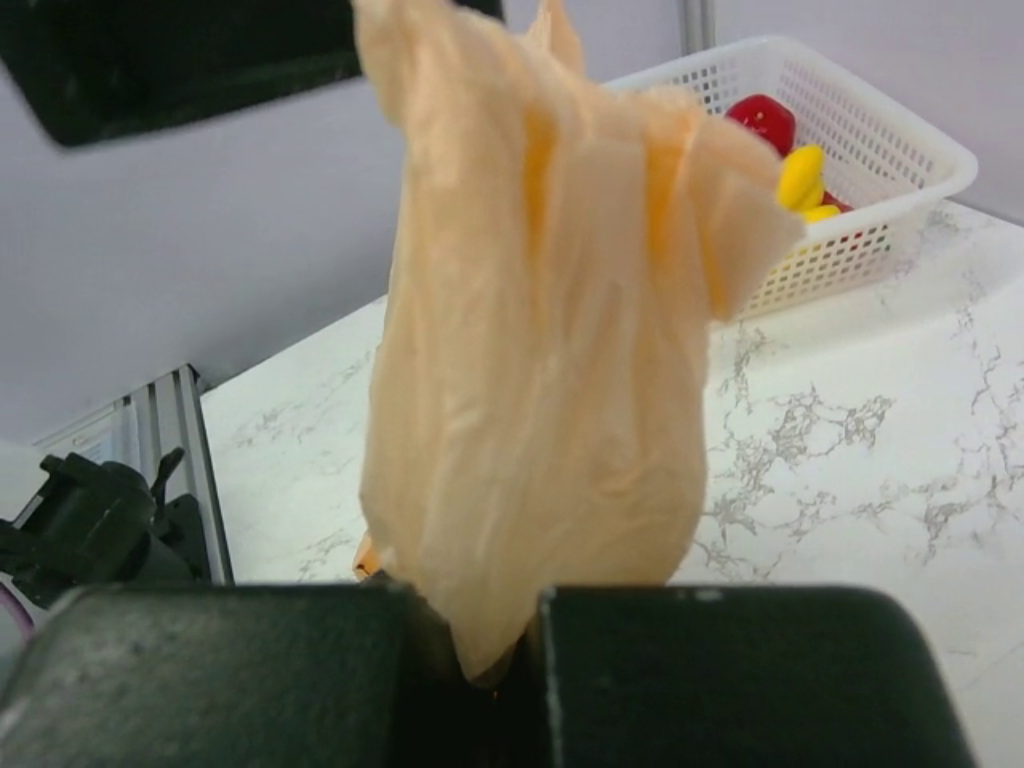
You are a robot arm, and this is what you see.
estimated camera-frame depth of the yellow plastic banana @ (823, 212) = 20 inches
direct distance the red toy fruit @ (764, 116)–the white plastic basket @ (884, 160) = 5 inches
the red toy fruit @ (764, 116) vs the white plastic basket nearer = the white plastic basket
